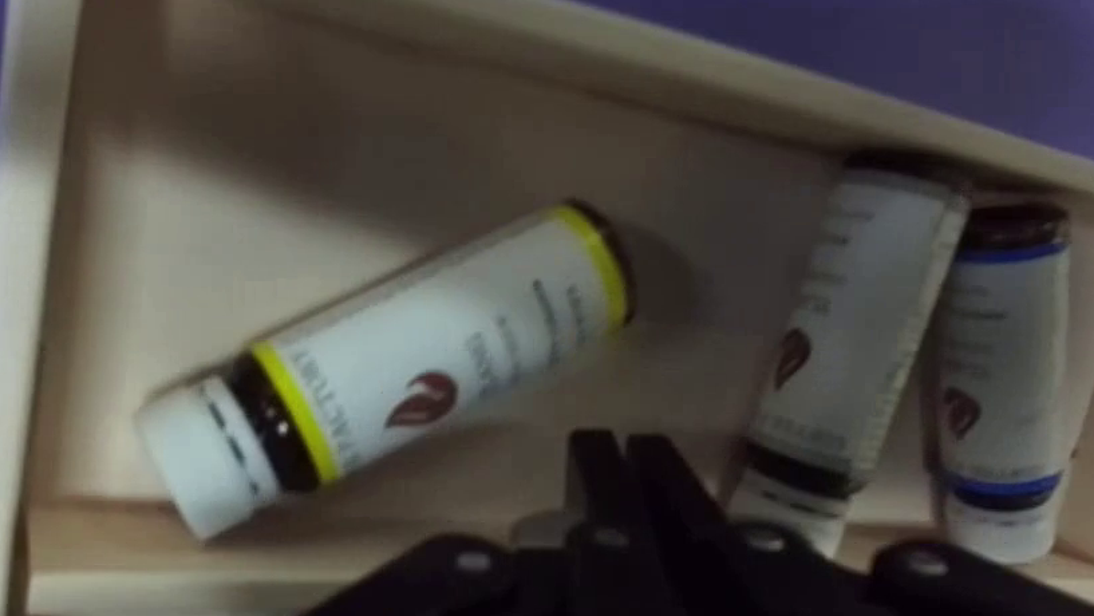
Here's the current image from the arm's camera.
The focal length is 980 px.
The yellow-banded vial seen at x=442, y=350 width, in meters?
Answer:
0.025
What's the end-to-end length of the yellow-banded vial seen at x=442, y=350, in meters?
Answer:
0.082
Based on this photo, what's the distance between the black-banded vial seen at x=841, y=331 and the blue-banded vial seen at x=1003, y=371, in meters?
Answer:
0.047
